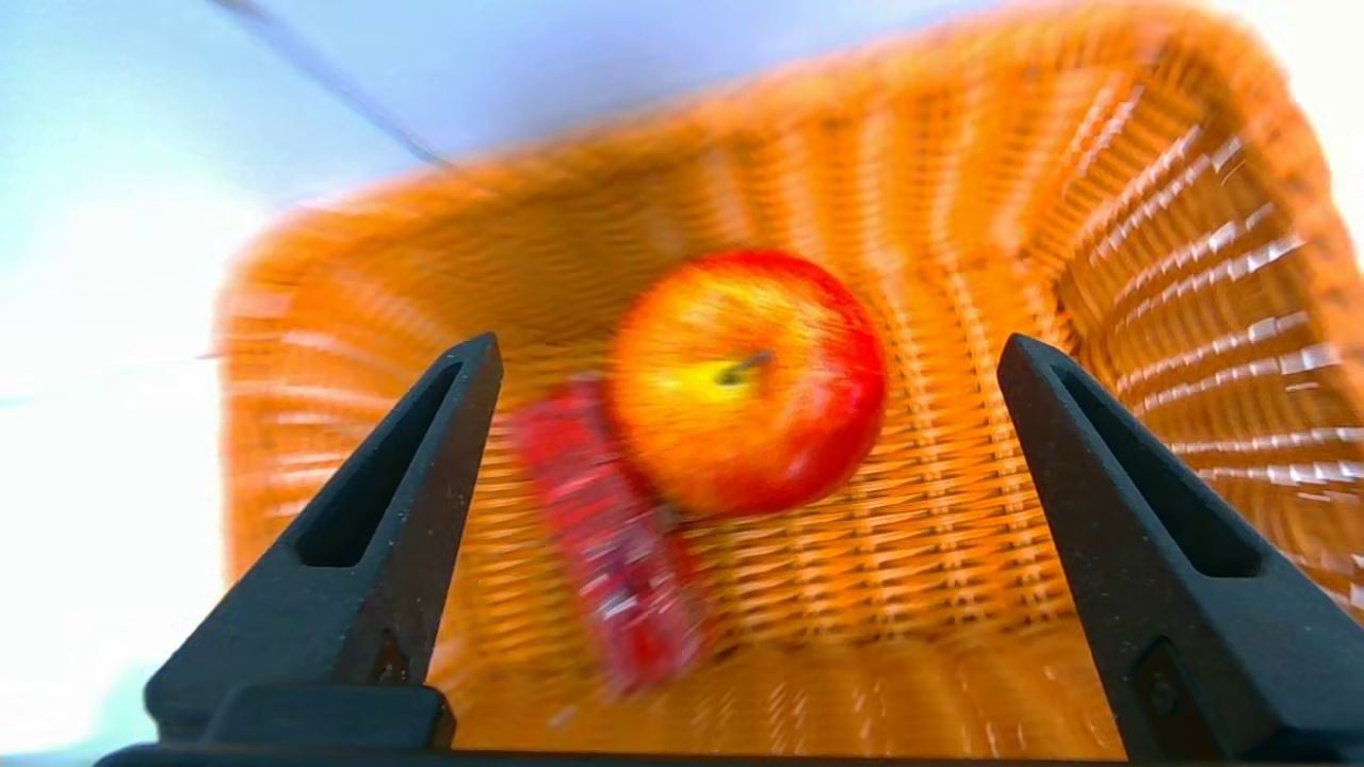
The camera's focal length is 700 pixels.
Question: What depth would a depth sensor at the camera report for the apple, in cm? Just the number.
Answer: 18.3

Question: Does the apple stretch wider than 3.6 centimeters?
Answer: yes

